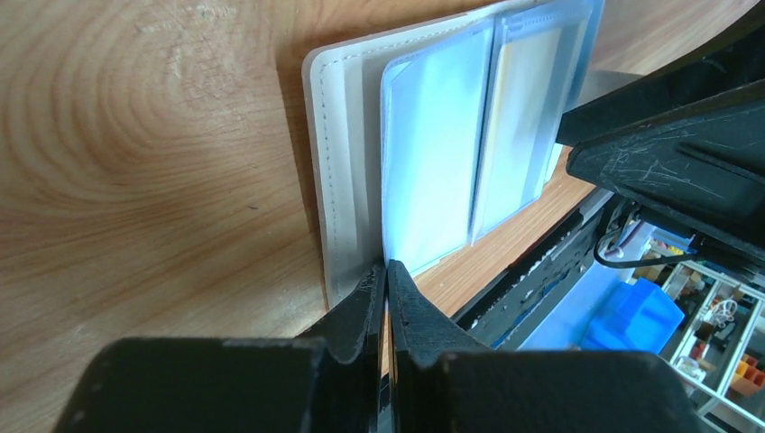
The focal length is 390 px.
- The gripper tips — how far from the yellow-gold credit card at 523,117, in centimeters?
= 8.5
